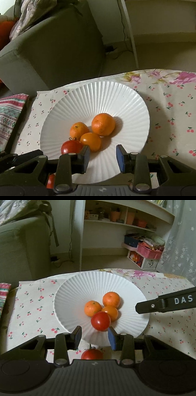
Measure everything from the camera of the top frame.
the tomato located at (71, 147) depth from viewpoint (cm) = 21
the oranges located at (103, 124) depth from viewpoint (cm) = 23
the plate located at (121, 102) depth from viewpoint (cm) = 26
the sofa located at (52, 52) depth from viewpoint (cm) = 39
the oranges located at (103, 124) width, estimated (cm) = 4
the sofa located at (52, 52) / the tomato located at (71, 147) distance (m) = 0.34
